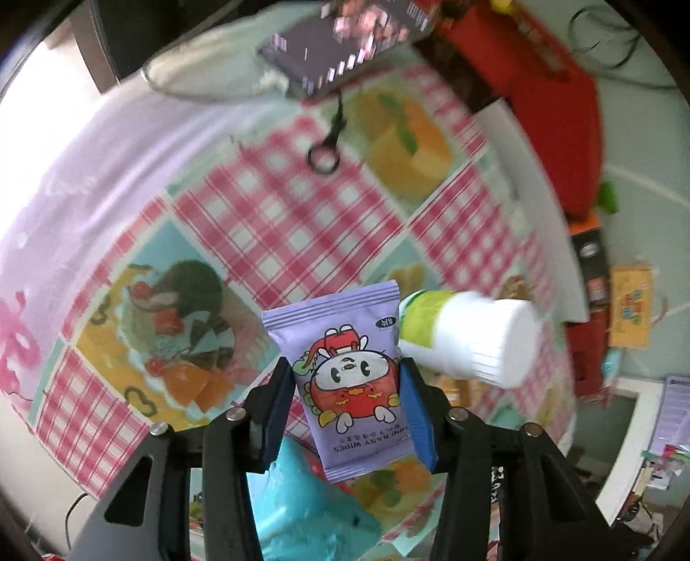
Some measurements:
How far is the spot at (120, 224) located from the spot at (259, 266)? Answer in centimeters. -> 9.7 cm
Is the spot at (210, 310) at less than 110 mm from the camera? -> No
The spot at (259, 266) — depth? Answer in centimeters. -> 15.6 cm
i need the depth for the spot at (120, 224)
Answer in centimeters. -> 11.4 cm
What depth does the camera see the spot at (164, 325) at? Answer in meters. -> 0.131 m
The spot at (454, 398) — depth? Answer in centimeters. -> 23.1 cm
